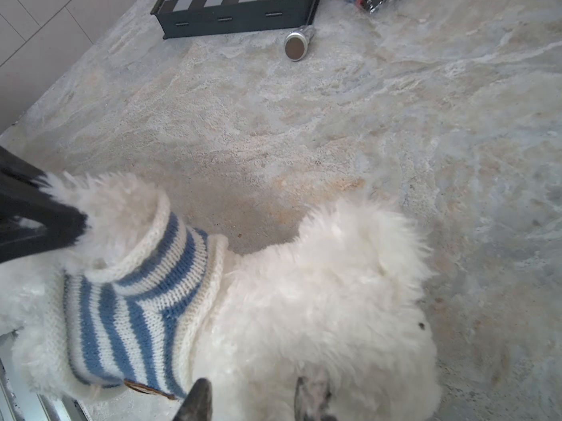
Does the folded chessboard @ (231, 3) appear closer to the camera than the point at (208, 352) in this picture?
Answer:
no
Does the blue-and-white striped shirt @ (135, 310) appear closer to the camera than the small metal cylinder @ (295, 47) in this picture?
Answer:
yes
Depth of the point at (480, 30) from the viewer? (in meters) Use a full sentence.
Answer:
The estimated depth of the point at (480, 30) from the camera is 0.335 meters.
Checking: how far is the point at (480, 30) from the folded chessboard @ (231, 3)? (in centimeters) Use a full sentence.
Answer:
The actual distance between the point at (480, 30) and the folded chessboard @ (231, 3) is close to 29.6 centimeters.
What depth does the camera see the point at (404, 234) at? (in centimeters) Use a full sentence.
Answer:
The point at (404, 234) lies at roughly 12.8 centimeters from the camera.
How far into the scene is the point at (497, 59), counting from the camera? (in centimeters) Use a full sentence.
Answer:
From where the picture was taken, the point at (497, 59) is about 31.3 centimeters away.
